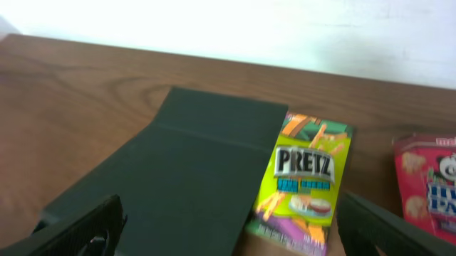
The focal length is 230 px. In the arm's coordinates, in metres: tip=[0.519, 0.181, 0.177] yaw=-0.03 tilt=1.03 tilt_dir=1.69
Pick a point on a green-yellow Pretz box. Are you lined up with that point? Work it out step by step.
Green-yellow Pretz box: pixel (303, 177)
Where the gripper would land if lowered vertically: (267, 252)
Offset right in the picture ≈ 0.047 m
Offset up in the picture ≈ 0.068 m
Picture right, in the arm's axes = (cos(yaw), sin(yaw)) = (cos(-0.03), sin(-0.03)) = (1.000, -0.030)
Picture up, in the arm's axes = (-sin(yaw), cos(yaw)) = (0.030, 1.000)
Move = offset right · picture right + offset up · picture up = 0.047 · (1.000, -0.030) + 0.068 · (0.030, 1.000) = (0.049, 0.067) m
Goal = tip + move = (0.519, 0.181) + (0.049, 0.067) = (0.568, 0.248) m
Length of the move = √(0.049² + 0.067²) = 0.083 m
Lined up (within 0.02 m)? 0.083 ≥ 0.02, so no
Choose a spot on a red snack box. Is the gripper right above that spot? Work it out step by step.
Red snack box: pixel (431, 185)
Where the gripper would land if lowered vertically: (267, 252)
Offset right in the picture ≈ 0.154 m
Offset up in the picture ≈ 0.047 m
Picture right, in the arm's axes = (cos(yaw), sin(yaw)) = (cos(-0.03), sin(-0.03)) = (1.000, -0.030)
Picture up, in the arm's axes = (-sin(yaw), cos(yaw)) = (0.030, 1.000)
Move = offset right · picture right + offset up · picture up = 0.154 · (1.000, -0.030) + 0.047 · (0.030, 1.000) = (0.155, 0.042) m
Goal = tip + move = (0.519, 0.181) + (0.155, 0.042) = (0.674, 0.223) m
Length of the move = √(0.155² + 0.042²) = 0.161 m
Lined up (within 0.02 m)? 0.161 ≥ 0.02, so no
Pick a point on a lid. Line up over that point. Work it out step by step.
Lid: pixel (192, 163)
Where the gripper would land if lowered vertically: (267, 252)
Offset right in the picture ≈ -0.081 m
Offset up in the picture ≈ 0.097 m
Picture right, in the arm's axes = (cos(yaw), sin(yaw)) = (cos(-0.03), sin(-0.03)) = (1.000, -0.030)
Picture up, in the arm's axes = (-sin(yaw), cos(yaw)) = (0.030, 1.000)
Move = offset right · picture right + offset up · picture up = -0.081 · (1.000, -0.030) + 0.097 · (0.030, 1.000) = (-0.078, 0.099) m
Goal = tip + move = (0.519, 0.181) + (-0.078, 0.099) = (0.441, 0.280) m
Length of the move = √((-0.078)² + 0.099²) = 0.126 m
Lined up to begin with (within 0.02 m)? 0.126 ≥ 0.02, so no
